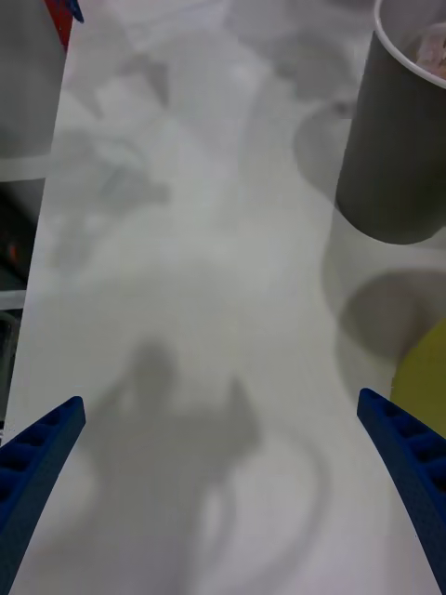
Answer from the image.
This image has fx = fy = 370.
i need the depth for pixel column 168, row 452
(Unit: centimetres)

About 37.9 centimetres.

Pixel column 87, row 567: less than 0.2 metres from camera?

no

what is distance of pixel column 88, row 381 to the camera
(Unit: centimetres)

It's roughly 41.1 centimetres from the lens.

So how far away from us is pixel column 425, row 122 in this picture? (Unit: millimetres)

That's 316 millimetres.

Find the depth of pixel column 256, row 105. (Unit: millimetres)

About 601 millimetres.

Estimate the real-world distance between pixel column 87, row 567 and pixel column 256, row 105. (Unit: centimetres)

My estimate is 65.8 centimetres.

